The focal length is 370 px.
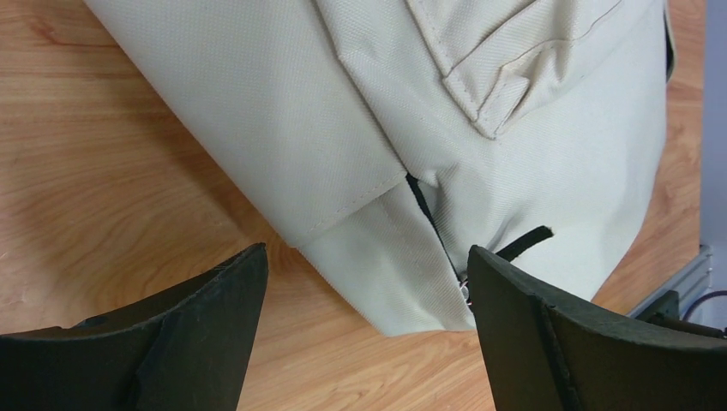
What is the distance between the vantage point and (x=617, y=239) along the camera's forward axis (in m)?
0.25

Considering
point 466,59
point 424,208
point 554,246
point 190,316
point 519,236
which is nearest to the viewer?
point 190,316

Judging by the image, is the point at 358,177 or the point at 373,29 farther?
the point at 358,177

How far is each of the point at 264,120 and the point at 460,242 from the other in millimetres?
99

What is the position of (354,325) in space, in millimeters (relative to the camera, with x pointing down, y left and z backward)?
(62, 8, -195)

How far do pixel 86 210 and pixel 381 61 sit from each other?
0.11 metres

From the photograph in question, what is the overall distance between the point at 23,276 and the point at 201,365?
0.08m

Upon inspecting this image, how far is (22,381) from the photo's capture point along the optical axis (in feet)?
0.15

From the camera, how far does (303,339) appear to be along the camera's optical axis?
0.18 m

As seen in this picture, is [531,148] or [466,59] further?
[531,148]

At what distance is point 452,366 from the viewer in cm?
24.4

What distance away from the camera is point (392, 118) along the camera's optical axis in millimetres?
133

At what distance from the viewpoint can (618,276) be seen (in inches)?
15.80

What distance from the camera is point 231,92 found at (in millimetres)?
117

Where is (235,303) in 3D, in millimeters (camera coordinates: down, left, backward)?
(29, 41, -112)

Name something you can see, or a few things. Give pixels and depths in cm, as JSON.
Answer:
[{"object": "bag", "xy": [514, 120], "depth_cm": 15.3}]

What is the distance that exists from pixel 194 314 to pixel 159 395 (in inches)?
0.73

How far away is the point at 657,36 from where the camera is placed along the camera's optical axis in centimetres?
23.0
